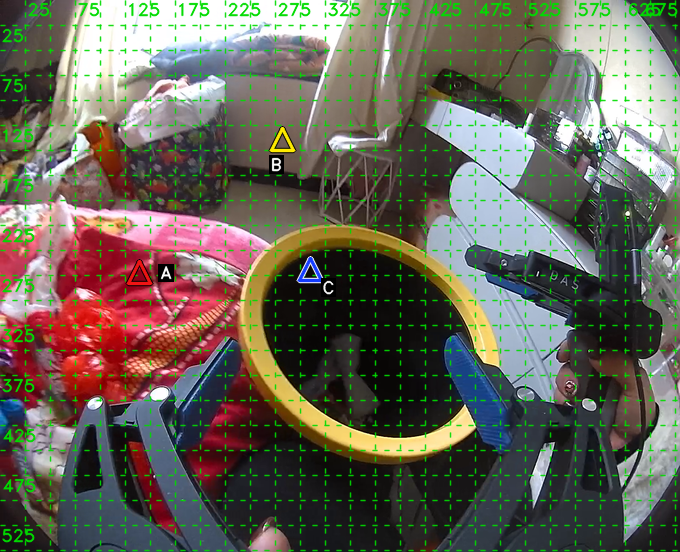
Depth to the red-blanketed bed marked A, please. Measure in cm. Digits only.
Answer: 21.7
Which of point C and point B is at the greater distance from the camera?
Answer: point B
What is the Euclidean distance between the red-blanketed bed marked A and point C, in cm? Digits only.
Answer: 19.8
